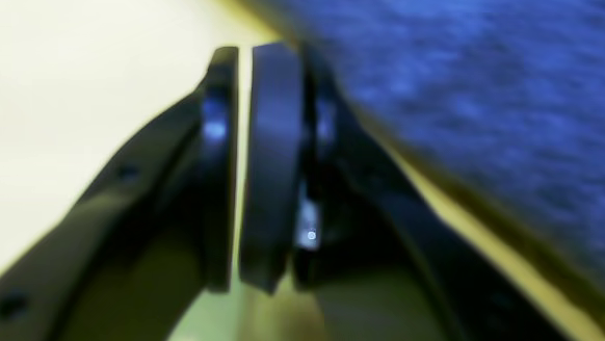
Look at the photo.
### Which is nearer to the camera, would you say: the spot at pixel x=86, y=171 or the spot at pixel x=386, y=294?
spot at pixel x=386, y=294

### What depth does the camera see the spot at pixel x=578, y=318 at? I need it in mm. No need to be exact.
151

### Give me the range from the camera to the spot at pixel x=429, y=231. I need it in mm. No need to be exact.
76

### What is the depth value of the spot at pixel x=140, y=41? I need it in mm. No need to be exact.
130

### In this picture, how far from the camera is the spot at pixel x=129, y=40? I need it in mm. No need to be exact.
129

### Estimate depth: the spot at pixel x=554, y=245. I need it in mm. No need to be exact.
142

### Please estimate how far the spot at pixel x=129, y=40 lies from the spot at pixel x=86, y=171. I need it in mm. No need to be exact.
32

